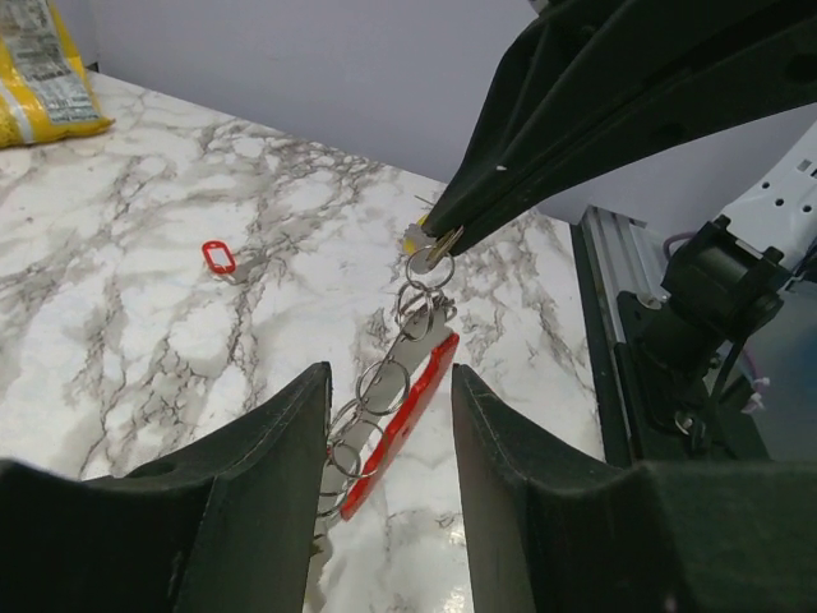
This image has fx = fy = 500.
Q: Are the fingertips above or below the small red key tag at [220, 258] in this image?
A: The fingertips appear below the small red key tag at [220, 258] in the image.
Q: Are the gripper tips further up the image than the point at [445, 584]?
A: Yes.
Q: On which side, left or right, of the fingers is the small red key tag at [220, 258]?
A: The answer is left.
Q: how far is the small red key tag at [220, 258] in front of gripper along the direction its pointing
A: 9.8 in more.
